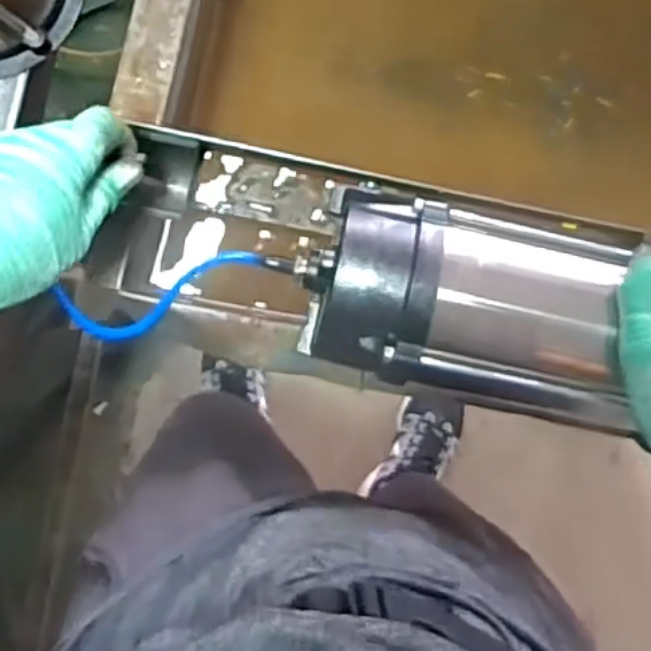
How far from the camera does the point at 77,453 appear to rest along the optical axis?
3.950 feet

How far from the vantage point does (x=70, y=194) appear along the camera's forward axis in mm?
438

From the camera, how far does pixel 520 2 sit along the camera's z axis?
2.574ft

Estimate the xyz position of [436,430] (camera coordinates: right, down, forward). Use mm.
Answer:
(180, 158, 1325)

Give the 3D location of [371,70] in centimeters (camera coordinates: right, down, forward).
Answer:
(4.8, -26.7, 78.8)

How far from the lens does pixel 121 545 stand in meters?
0.58

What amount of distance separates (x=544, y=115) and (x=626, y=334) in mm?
371

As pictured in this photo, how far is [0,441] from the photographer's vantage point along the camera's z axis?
1294 millimetres

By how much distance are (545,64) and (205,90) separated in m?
0.35

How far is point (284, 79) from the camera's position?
2.549 ft

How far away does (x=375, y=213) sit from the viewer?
49.3 centimetres

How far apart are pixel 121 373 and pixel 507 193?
0.77 meters

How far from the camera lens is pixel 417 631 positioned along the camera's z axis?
0.40 metres

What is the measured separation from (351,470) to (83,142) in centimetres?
97.4

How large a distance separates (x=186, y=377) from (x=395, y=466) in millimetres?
365

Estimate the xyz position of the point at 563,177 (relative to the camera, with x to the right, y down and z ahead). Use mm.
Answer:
(243, -152, 782)

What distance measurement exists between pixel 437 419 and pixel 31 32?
3.119 feet

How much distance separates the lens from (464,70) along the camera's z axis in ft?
2.58
